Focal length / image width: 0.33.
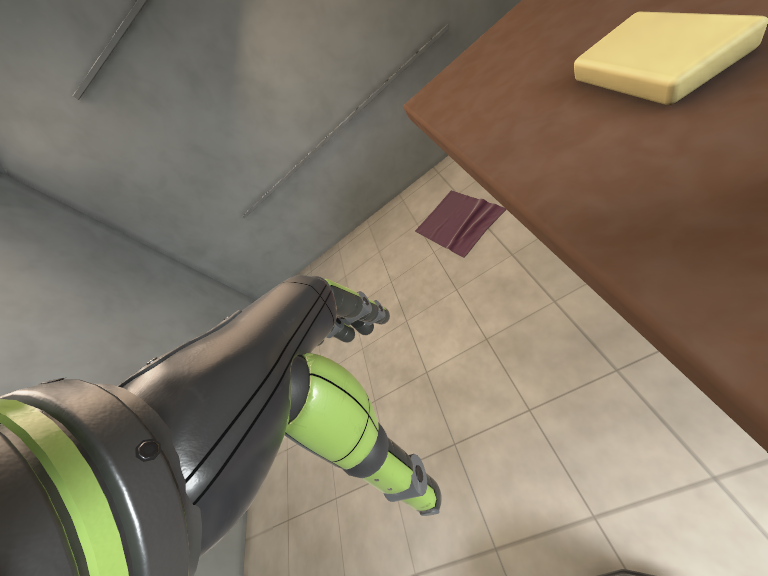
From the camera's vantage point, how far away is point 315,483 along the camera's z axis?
1.309 metres

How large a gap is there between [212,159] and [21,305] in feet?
3.507

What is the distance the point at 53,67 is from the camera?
3.965ft

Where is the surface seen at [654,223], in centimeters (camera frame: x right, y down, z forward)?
(28.7, -6.8, 29.6)

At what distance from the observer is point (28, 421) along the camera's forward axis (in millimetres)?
47

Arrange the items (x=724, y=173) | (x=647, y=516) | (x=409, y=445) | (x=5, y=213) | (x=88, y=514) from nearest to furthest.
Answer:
(x=88, y=514)
(x=724, y=173)
(x=647, y=516)
(x=409, y=445)
(x=5, y=213)

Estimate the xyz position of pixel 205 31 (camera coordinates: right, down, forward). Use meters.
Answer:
(-0.796, -1.144, 1.246)

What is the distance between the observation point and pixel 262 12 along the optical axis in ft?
4.097

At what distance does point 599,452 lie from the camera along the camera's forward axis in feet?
2.714

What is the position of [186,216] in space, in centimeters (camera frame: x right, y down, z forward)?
(-126.1, -45.7, 178.5)

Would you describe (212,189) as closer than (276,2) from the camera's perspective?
No

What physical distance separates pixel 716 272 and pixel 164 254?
2.472 metres

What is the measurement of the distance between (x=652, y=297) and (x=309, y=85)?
1.743 m

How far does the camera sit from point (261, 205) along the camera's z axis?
6.088 ft

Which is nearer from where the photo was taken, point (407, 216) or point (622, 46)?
point (622, 46)

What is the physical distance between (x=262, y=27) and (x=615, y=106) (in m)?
1.566

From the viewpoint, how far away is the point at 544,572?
30.55 inches

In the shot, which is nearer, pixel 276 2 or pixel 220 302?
pixel 276 2

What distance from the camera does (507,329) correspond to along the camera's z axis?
1148 mm

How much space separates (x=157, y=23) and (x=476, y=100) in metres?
1.503

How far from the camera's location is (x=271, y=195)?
1.826 metres

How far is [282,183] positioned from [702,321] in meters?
1.935

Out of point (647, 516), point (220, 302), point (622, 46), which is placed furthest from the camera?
point (220, 302)
